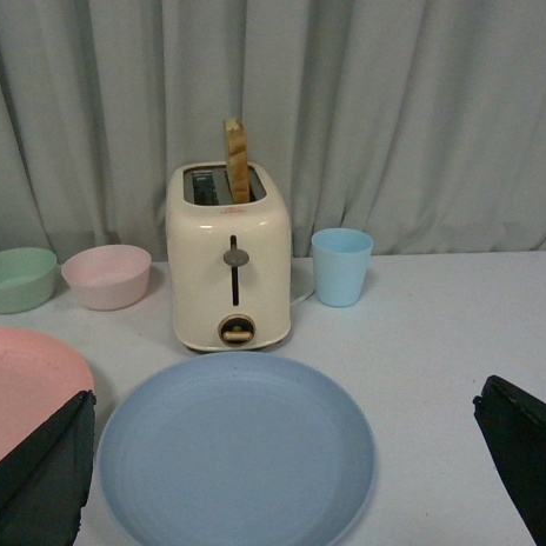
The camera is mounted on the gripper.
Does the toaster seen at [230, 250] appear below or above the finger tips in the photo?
above
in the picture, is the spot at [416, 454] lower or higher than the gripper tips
lower
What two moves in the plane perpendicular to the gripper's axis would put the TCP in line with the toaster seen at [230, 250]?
0.8 centimeters to the left, 12.4 centimeters down
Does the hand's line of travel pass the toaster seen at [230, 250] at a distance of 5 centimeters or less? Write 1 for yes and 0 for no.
0
